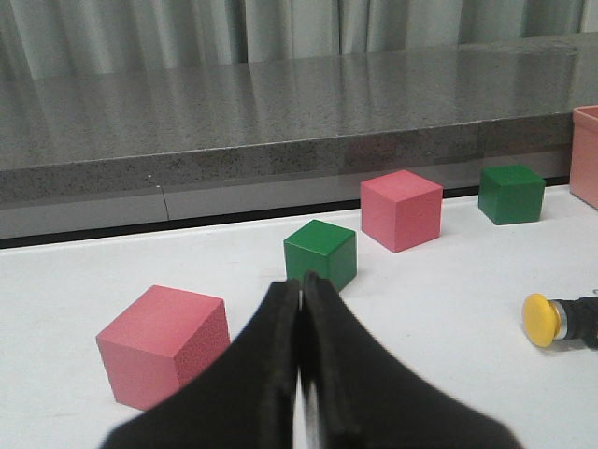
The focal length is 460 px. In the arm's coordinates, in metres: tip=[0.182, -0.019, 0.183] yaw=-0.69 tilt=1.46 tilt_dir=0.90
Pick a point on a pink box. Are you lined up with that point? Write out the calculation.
Pink box: pixel (169, 336)
Spot straight below the gripper: below the picture
Error right in the picture ≈ -0.093 m
Error up in the picture ≈ 0.140 m
Picture right, in the arm's axes = (cos(yaw), sin(yaw)) = (cos(-0.69), sin(-0.69)) = (0.771, -0.637)
Picture up, in the arm's axes = (-sin(yaw), cos(yaw)) = (0.637, 0.771)
Move = error right * picture right + error up * picture up = -0.093 * (0.771, -0.637) + 0.140 * (0.637, 0.771) = (0.017, 0.167) m
Target = tip + move = (0.182, -0.019) + (0.017, 0.167) = (0.199, 0.148) m
Length of the move = sqrt(0.017^2 + 0.167^2) = 0.168 m
Lined up (within 0.02 m)? 0.168 >= 0.02, so no
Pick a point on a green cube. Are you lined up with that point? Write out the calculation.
Green cube: pixel (322, 248)
Spot straight below the gripper: below the picture
Error right in the picture ≈ 0.011 m
Error up in the picture ≈ 0.251 m
Picture right, in the arm's axes = (cos(yaw), sin(yaw)) = (cos(-0.69), sin(-0.69)) = (0.771, -0.637)
Picture up, in the arm's axes = (-sin(yaw), cos(yaw)) = (0.637, 0.771)
Move = error right * picture right + error up * picture up = 0.011 * (0.771, -0.637) + 0.251 * (0.637, 0.771) = (0.168, 0.187) m
Target = tip + move = (0.182, -0.019) + (0.168, 0.187) = (0.350, 0.168) m
Length of the move = sqrt(0.168^2 + 0.187^2) = 0.251 m
Lined up (within 0.02 m)? 0.251 >= 0.02, so no
